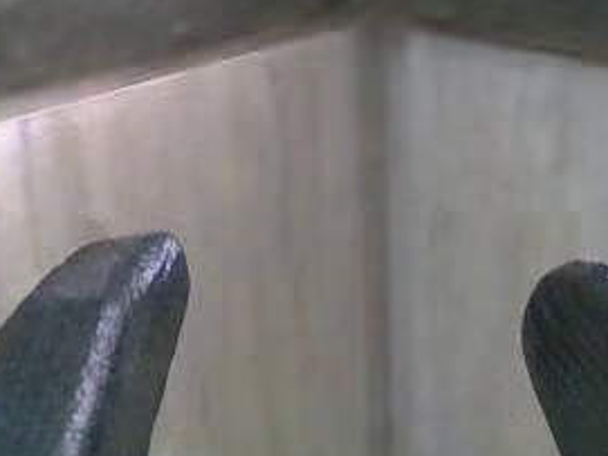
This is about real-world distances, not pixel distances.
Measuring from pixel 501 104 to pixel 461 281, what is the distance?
186mm

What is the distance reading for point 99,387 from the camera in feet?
0.230

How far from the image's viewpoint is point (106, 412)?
0.226ft

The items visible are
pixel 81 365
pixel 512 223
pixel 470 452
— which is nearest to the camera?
pixel 81 365

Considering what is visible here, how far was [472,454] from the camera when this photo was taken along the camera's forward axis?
0.913 meters

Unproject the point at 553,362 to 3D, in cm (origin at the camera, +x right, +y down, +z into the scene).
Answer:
(2.7, 1.5, 10.1)

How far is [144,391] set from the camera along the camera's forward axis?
0.273ft

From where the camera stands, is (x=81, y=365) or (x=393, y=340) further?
(x=393, y=340)

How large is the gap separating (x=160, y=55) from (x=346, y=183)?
0.767ft

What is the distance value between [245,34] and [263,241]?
0.176 m

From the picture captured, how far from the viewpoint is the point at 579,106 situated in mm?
669

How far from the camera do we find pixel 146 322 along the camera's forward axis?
8.4cm

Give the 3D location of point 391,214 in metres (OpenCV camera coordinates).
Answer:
(0.081, -0.013, 0.861)

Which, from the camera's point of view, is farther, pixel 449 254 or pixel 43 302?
pixel 449 254

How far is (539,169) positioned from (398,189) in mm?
155

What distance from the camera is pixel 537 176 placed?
0.728m

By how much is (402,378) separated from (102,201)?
16.30 inches

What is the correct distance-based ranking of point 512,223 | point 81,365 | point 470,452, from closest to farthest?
point 81,365 < point 512,223 < point 470,452

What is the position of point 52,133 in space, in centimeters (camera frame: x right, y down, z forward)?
(-16.9, -6.4, 61.2)

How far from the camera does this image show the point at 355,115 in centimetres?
80.2

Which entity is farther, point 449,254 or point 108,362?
point 449,254

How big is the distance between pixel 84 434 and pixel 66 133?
0.577m

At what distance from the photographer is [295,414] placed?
86.6 cm
